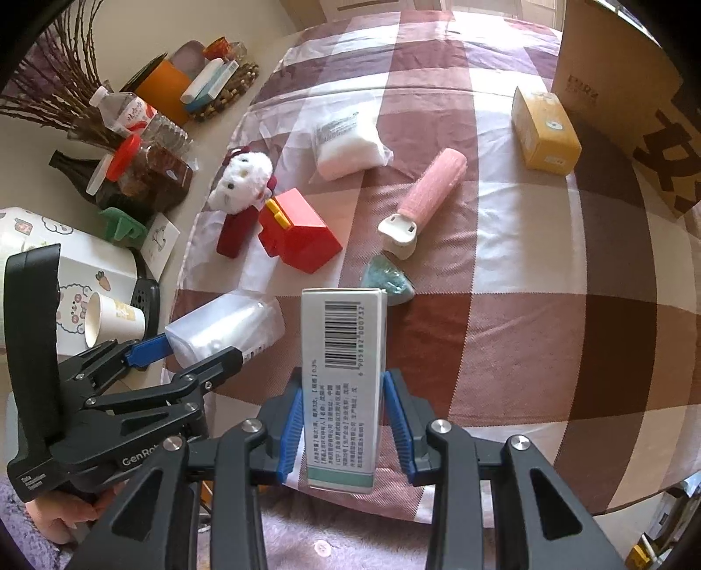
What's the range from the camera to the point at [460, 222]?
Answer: 0.201 m
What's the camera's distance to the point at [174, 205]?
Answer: 0.330 m
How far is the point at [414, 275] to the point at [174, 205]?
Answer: 0.359 m
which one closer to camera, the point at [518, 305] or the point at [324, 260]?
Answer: the point at [518, 305]
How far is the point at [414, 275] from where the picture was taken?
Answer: 0.206 m
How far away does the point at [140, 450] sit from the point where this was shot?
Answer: 0.078 m
